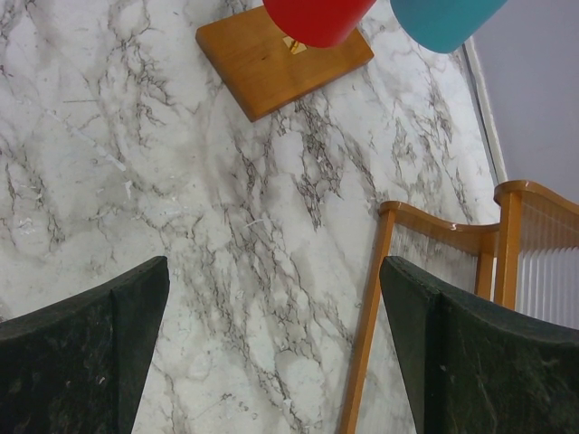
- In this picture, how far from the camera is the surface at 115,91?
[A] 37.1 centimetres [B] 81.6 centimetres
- A
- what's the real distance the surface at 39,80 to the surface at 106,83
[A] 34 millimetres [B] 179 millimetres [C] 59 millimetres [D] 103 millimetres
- C
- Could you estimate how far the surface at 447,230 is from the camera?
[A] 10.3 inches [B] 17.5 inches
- B
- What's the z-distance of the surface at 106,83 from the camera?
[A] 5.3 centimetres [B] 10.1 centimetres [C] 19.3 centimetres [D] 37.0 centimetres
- D
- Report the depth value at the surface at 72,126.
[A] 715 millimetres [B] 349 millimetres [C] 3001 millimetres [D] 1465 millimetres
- B
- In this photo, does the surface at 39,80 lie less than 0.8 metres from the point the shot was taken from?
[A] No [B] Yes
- B
